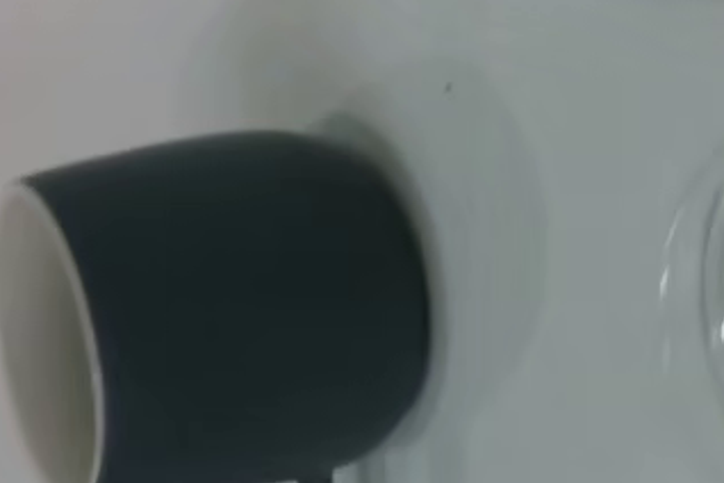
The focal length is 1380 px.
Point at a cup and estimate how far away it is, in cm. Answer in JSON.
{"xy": [215, 297], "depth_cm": 31.9}
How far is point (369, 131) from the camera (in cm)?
36.7
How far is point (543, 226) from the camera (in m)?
0.314
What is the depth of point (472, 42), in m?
0.324
